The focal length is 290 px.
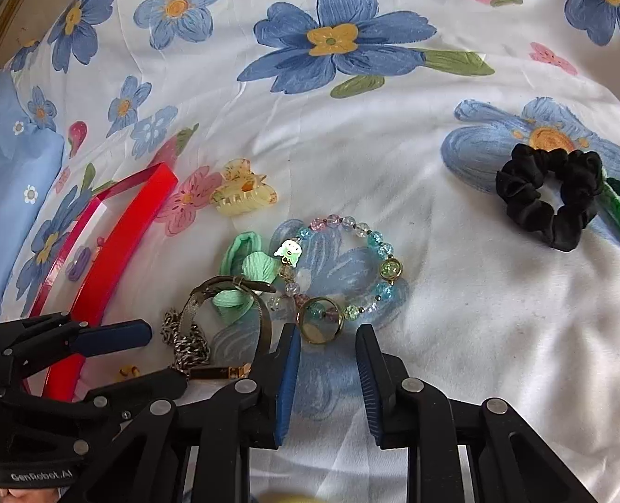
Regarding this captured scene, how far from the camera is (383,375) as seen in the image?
3.20 inches

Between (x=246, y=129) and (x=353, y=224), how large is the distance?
170 millimetres

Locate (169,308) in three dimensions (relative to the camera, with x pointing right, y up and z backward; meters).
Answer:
(-0.094, -0.038, -0.173)

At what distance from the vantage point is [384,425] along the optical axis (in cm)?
6.4

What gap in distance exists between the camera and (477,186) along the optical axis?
0.454 feet

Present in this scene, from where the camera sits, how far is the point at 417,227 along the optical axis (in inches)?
5.59

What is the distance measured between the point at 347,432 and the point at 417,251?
3.60 inches

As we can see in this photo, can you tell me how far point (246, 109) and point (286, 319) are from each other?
0.828ft

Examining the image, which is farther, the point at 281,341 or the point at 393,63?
the point at 393,63

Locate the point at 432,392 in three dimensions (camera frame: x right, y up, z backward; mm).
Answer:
(35, -41, -70)

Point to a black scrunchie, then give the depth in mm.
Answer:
(546, 195), 111 mm

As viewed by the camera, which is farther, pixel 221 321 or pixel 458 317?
pixel 221 321

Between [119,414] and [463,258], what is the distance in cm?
17.8

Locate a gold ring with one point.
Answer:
(319, 320)

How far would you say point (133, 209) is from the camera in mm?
222

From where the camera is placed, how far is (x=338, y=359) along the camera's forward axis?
121 mm

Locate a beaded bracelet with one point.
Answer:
(351, 256)

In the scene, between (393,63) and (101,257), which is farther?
(393,63)

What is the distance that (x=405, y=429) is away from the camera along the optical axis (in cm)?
6.2

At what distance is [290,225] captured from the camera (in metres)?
0.176
